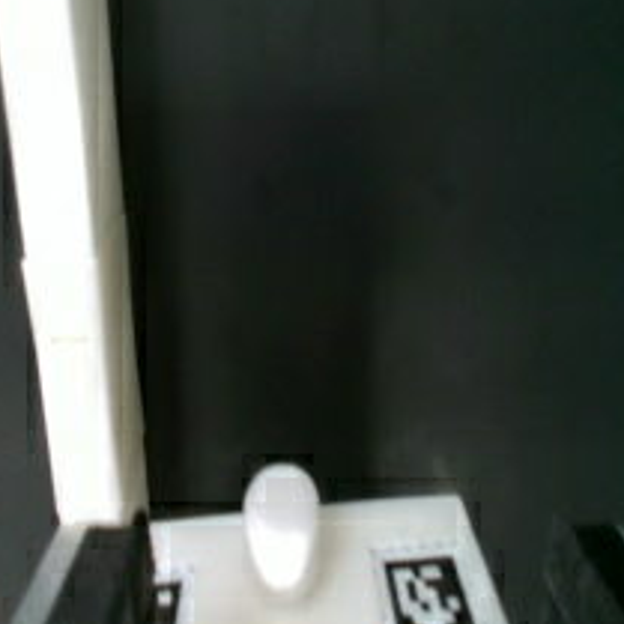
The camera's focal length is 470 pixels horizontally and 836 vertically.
Q: the depth at the point at 228,312? No need to be exact.
A: 18cm
Q: Tell me which of the point at 132,240 and the point at 100,61 sits nearer to the lens.
A: the point at 100,61
Q: Would you say the point at 398,228 lies more than 40cm from where the camera is? Write 1 for yes and 0 for no.
A: 0
Q: distance camera the point at 76,338
No need to be exact.
A: 15cm
Q: Tell me if the point at 491,440 is beyond 50cm from the camera. Write 1 for yes and 0 for no.
A: 0
Q: Camera distance of the point at 138,189? No need to be exact.
A: 17cm
Q: distance the point at 398,228 and the point at 100,61
No need to be exact.
A: 11cm
